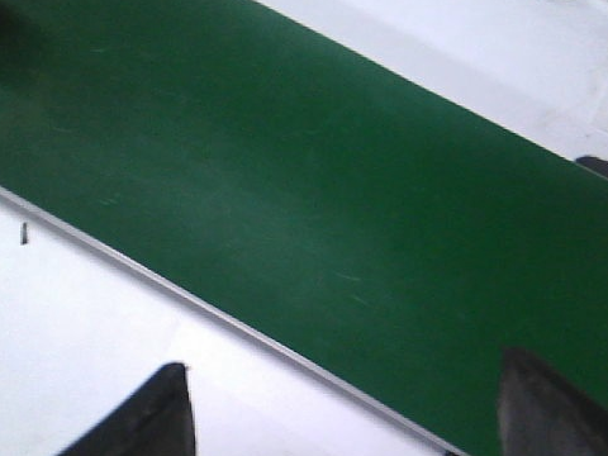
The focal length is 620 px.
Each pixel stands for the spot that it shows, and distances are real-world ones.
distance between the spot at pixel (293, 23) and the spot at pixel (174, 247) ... 13.0 cm
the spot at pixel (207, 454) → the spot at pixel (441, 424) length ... 13.1 cm
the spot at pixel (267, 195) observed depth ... 29.5 cm
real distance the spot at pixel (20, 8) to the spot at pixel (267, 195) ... 16.2 cm
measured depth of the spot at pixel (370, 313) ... 27.8 cm
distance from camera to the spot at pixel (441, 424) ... 26.4 cm
